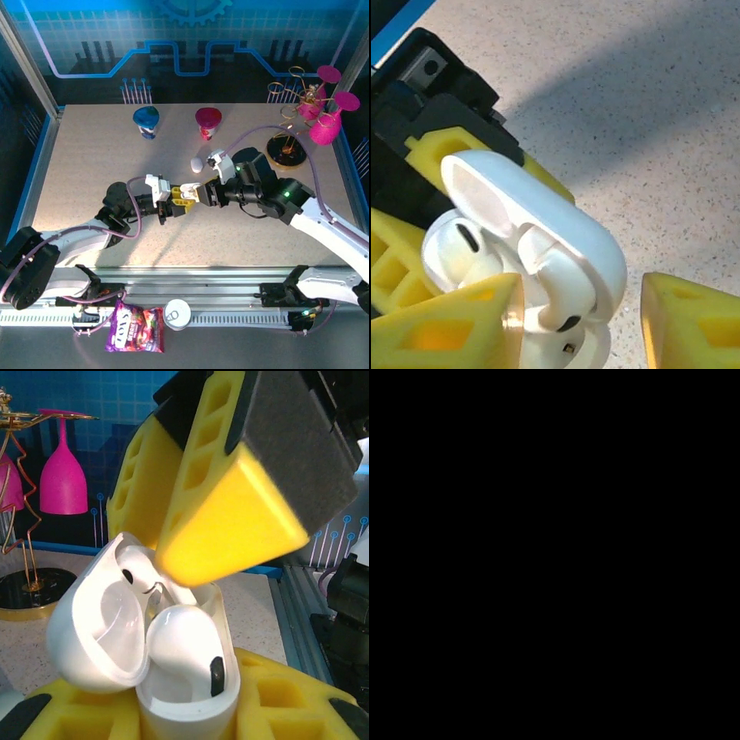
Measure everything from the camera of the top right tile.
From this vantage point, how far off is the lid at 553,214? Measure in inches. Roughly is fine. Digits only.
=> 4
